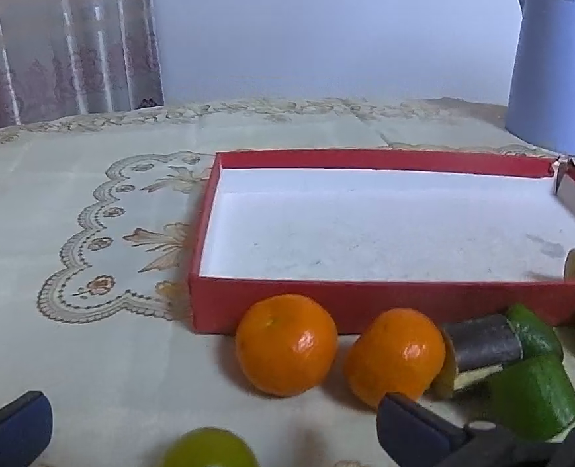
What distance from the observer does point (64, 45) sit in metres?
1.052

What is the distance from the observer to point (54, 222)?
0.357m

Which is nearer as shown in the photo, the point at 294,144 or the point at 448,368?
the point at 448,368

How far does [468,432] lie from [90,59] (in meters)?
1.276

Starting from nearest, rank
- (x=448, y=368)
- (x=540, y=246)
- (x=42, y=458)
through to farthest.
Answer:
(x=42, y=458)
(x=448, y=368)
(x=540, y=246)

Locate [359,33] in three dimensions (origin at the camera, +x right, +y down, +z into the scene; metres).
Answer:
(0.190, -0.499, 1.159)

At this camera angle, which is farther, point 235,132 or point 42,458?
point 235,132

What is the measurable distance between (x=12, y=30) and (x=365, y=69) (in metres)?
0.832

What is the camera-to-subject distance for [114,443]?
17.7 centimetres

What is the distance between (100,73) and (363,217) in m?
1.071

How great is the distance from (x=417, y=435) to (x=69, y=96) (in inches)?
47.26

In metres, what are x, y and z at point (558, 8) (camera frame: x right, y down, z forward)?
(0.340, -0.278, 0.496)

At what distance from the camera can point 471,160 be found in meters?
0.399

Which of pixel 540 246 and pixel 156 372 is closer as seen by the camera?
pixel 156 372

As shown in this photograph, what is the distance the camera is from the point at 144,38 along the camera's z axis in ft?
4.206

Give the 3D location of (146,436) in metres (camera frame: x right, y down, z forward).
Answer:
(-0.056, 0.082, 0.182)

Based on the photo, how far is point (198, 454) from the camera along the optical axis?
0.465 feet

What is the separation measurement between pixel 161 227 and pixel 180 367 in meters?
0.147

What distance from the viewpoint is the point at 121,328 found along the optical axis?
245 millimetres

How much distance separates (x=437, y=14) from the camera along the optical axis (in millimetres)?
1084

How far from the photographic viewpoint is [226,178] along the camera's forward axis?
39.0 centimetres

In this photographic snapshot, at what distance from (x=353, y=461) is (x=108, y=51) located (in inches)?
50.37

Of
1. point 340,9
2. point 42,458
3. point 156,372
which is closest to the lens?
point 42,458
